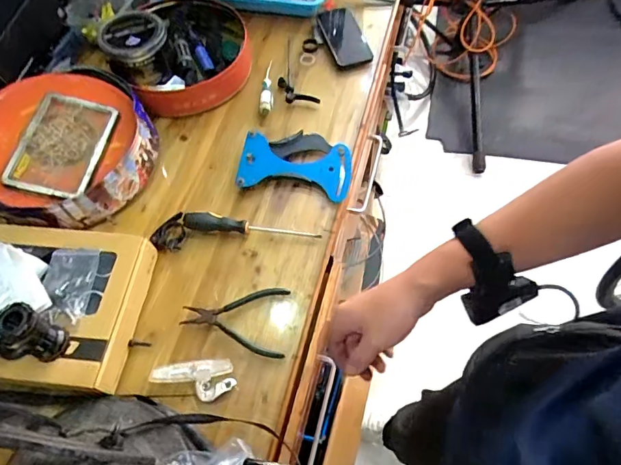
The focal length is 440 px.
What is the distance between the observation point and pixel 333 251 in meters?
0.75

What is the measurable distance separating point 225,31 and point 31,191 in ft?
1.68

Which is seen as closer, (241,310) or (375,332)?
(375,332)

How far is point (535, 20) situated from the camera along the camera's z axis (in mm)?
2256

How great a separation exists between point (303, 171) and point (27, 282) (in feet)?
1.44

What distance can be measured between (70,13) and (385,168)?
44.32 inches

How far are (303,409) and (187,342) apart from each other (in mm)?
195

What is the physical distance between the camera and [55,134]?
2.457 ft

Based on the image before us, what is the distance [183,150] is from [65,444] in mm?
593

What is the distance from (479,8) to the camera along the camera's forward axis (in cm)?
198.3

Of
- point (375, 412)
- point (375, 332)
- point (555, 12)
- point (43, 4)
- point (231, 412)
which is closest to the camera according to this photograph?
point (375, 332)

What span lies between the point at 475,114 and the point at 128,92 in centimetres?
177.6

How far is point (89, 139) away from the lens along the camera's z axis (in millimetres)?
755

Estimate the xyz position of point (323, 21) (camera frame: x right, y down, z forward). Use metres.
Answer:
(0.028, -0.462, 0.967)

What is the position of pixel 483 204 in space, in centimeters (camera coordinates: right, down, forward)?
(71.1, -11.4, 181.7)

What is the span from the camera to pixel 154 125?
2.690 feet

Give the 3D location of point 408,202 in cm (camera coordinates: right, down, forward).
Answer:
(38.9, -12.1, 175.1)

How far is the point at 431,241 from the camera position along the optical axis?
1.78 meters

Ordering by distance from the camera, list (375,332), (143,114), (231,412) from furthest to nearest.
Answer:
(143,114), (231,412), (375,332)

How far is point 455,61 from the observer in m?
2.07

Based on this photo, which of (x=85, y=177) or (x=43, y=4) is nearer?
(x=85, y=177)

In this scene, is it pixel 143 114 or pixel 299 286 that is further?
pixel 143 114

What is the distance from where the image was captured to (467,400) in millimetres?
449
